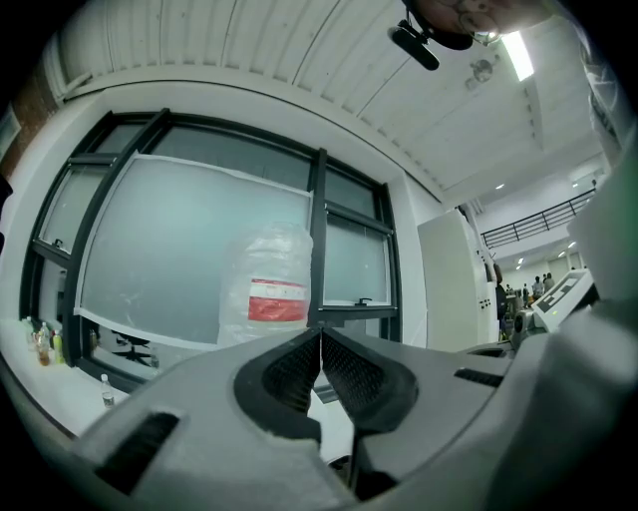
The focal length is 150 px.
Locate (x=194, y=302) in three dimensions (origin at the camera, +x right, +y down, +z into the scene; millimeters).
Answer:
(-691, 258, 690)

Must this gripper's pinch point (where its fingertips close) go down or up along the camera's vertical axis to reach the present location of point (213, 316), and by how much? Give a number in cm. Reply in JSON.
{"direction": "down", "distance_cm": 29.0}

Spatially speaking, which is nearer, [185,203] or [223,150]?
[185,203]

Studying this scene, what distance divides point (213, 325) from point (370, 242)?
1.41m

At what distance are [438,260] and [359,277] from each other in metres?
0.69

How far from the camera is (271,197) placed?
1.05 meters

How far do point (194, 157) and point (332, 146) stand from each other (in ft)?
4.07

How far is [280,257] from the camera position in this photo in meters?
0.36

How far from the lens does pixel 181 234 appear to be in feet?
2.36

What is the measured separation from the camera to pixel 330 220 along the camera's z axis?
1.24 meters

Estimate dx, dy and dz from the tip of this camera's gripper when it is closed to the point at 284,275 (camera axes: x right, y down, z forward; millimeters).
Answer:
(-90, -7, 250)

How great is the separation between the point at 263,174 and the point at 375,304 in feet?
4.81

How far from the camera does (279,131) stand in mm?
1143

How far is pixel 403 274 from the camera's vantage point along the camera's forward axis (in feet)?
4.43

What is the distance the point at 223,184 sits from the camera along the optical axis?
0.90 metres

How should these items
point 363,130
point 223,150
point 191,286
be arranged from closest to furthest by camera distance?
1. point 191,286
2. point 223,150
3. point 363,130

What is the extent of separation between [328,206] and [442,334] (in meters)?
1.36

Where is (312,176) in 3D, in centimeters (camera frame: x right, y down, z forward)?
(-5.4, -75.3, 130.6)

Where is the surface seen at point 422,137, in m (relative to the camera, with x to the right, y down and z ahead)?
(1.178, -1.361, 1.243)

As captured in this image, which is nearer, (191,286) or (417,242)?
(191,286)

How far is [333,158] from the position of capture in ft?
4.68

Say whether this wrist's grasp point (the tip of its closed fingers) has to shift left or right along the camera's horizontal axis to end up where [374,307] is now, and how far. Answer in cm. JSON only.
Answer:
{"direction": "right", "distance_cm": 45.1}

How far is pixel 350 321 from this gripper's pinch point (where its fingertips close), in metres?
1.28

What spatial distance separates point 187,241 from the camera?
0.73m

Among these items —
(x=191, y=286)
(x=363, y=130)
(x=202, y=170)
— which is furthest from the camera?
(x=363, y=130)

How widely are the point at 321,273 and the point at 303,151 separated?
121.1cm
